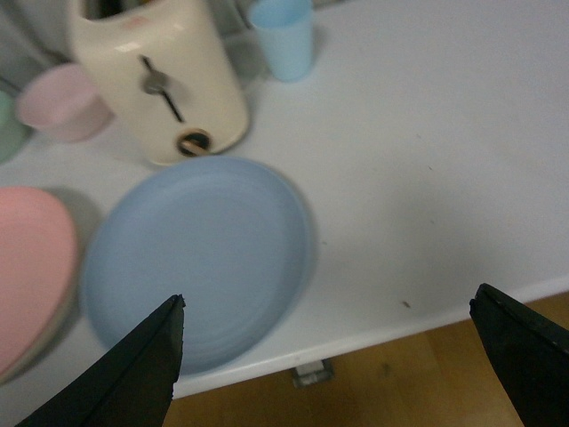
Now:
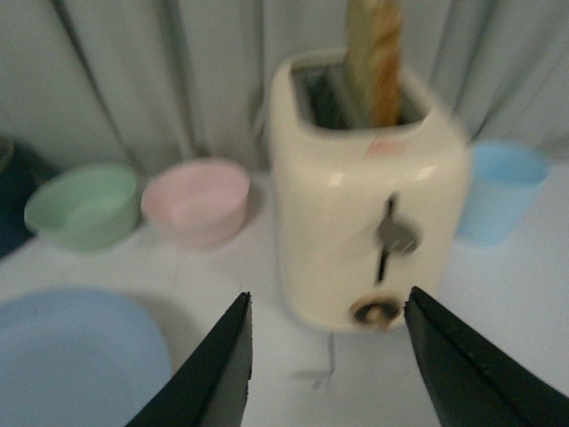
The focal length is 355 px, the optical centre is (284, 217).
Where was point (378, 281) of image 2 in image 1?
[179, 121]
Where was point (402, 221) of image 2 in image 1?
[162, 72]
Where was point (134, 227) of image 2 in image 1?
[26, 137]
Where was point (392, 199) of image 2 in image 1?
[144, 57]
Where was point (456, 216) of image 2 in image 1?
[213, 59]
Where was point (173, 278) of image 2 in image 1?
[68, 167]
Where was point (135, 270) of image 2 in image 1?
[37, 170]
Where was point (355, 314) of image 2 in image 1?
[180, 150]
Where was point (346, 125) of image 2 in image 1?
[119, 10]
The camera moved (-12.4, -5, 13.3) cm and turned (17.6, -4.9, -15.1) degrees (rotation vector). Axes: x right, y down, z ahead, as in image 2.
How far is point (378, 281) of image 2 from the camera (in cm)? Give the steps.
Same point in image 1: (179, 121)
Lens distortion: small
Corrected for the turn = (179, 121) rotated by (-17.6, 4.9, 15.1) degrees = (228, 213)
Parallax in x = 228 − 378 = -150 px
Pixels from centre = 228 − 284 = -56 px
Depth = (focal length × move right − pixels from centre × move ahead) ÷ parallax = (355 × (-12.4) − (-56) × 13.3) ÷ (-150) = (-4402 − (-744.8)) ÷ (-150) = -3657.2 ÷ (-150) = 24.4 cm
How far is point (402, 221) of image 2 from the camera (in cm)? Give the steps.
Same point in image 1: (162, 72)
Lens distortion: small
Corrected for the turn = (162, 72) rotated by (-17.6, 4.9, 15.1) degrees = (227, 169)
Parallax in x = 227 − 402 = -175 px
Pixels from centre = 227 − 284 = -57 px
Depth = (focal length × move right − pixels from centre × move ahead) ÷ parallax = (355 × (-12.4) − (-57) × 13.3) ÷ (-175) = (-4402 − (-758.1)) ÷ (-175) = -3643.9 ÷ (-175) = 20.8 cm
